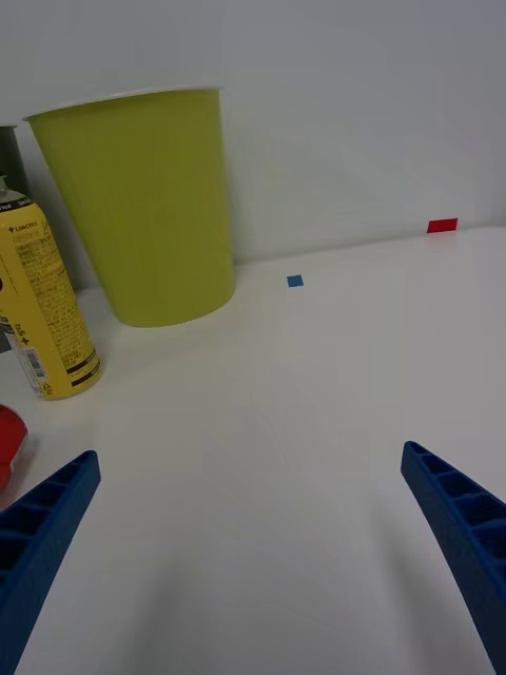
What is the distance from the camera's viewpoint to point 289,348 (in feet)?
1.283

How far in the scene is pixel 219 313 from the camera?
0.482m

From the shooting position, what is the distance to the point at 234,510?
241mm

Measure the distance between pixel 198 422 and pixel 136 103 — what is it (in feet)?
0.896

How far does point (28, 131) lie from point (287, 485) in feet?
1.801

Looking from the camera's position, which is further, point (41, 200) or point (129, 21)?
point (41, 200)

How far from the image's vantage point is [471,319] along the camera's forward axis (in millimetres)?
392

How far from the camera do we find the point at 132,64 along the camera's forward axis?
49.7cm

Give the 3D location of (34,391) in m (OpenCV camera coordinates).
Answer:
(-0.205, 0.050, 0.387)

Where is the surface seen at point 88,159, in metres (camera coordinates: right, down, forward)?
(-0.150, -0.164, 0.376)

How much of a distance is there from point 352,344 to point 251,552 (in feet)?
0.718

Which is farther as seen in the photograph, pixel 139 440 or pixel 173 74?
pixel 173 74

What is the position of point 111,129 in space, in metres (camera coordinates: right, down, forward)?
(-0.123, -0.183, 0.359)

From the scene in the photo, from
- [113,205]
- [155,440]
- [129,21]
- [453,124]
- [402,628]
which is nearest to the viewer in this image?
[402,628]

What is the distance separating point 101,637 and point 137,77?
56.2cm

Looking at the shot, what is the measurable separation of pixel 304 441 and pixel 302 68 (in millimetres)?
467

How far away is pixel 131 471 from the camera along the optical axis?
0.918 ft

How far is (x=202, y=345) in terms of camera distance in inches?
16.59

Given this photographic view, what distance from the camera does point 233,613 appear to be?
191 millimetres

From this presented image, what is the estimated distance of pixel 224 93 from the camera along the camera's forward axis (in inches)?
20.40

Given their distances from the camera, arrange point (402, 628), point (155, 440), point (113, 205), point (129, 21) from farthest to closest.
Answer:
point (129, 21) → point (113, 205) → point (155, 440) → point (402, 628)

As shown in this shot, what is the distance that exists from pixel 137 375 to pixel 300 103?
0.405 meters
